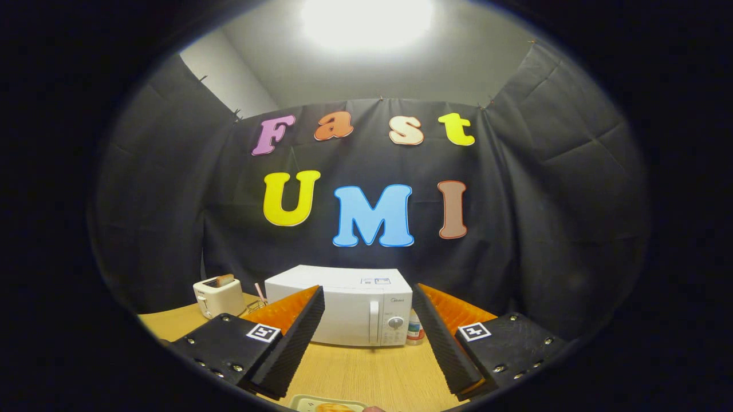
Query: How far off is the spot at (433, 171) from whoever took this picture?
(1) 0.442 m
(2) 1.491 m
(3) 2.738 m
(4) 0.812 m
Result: (4) 0.812 m
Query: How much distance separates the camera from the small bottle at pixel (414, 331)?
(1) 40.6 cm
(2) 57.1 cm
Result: (1) 40.6 cm
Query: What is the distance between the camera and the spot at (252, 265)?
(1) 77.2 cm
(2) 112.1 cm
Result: (1) 77.2 cm
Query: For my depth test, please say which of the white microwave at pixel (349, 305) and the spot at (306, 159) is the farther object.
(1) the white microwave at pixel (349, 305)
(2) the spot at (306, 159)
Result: (2) the spot at (306, 159)
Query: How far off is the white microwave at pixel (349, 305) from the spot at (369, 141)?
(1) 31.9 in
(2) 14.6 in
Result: (1) 31.9 in
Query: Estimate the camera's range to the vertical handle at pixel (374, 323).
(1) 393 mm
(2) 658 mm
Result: (1) 393 mm
